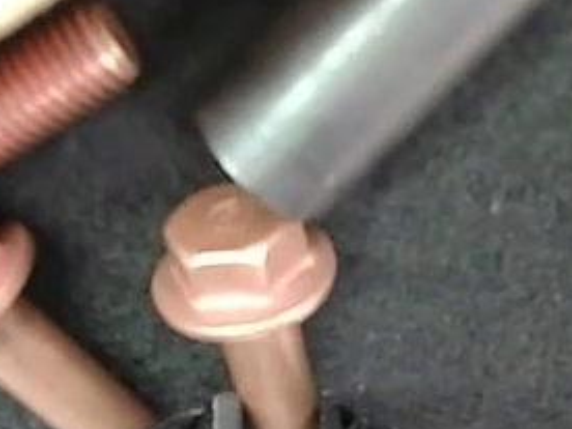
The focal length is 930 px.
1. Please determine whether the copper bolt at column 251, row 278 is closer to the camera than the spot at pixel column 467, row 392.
yes
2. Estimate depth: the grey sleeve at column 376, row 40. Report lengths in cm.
9.0 cm
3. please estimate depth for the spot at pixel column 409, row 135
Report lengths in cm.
10.2 cm
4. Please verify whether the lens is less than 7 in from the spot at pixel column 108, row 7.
yes
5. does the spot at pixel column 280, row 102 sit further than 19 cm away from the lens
no
